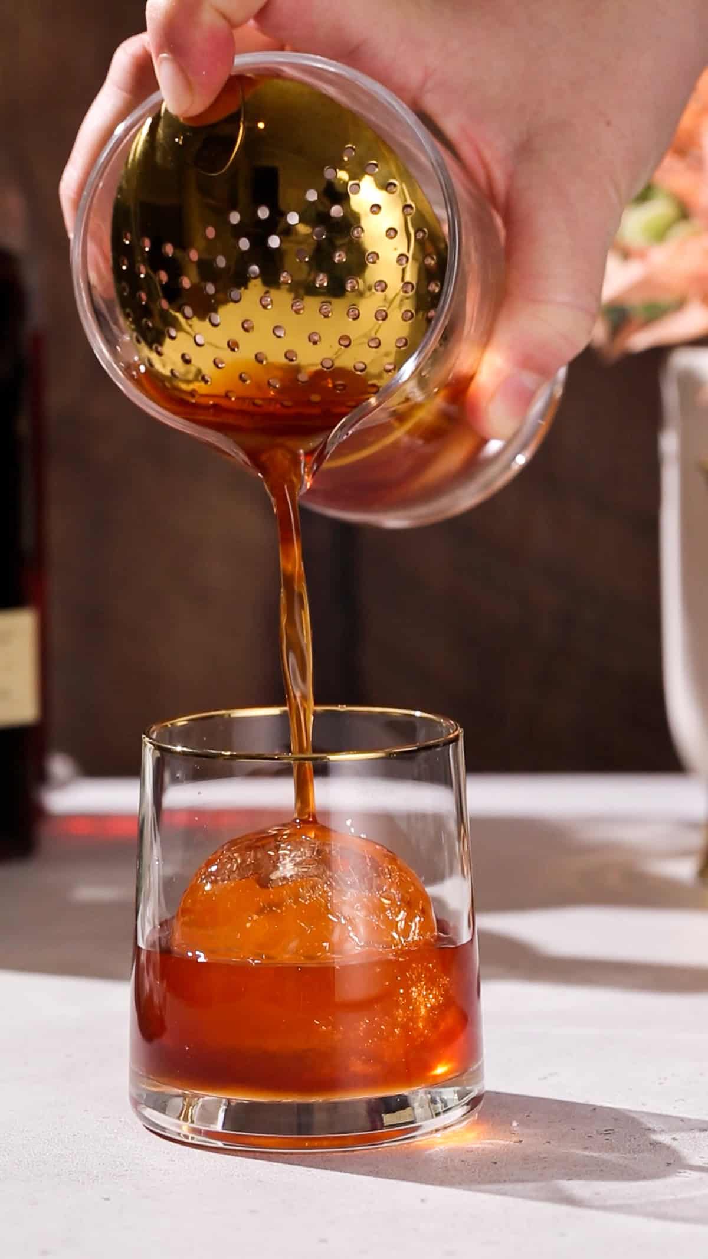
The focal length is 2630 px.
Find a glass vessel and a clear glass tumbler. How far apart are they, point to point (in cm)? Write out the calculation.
Glass vessel: pixel (412, 389), depth: about 67.2 cm
Clear glass tumbler: pixel (304, 934), depth: about 59.2 cm
Offset across the image: about 13.2 cm
Depth offset = 67.2 - 59.2 = 8.0 cm
Straight-line distance = sqrt(offset across the image^2 + depth offset^2) = sqrt(13.2^2 + 8.0^2) = 15.4 cm
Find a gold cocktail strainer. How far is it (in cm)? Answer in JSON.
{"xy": [269, 261], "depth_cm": 62.3}
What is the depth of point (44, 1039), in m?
0.686
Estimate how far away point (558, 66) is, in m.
0.711
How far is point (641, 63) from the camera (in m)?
0.729
